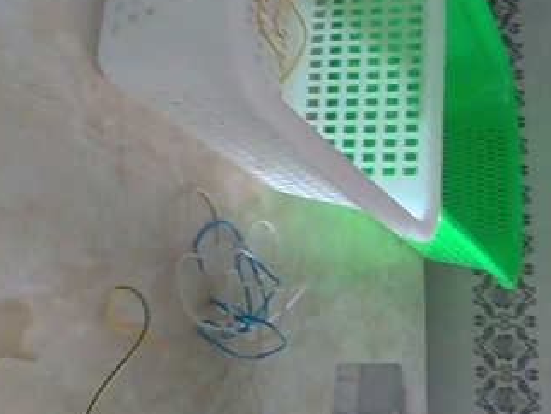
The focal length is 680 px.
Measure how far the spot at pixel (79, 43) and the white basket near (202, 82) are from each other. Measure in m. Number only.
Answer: 0.078
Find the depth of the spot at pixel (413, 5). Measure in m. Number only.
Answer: 0.487
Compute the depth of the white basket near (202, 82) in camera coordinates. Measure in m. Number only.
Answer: 0.274
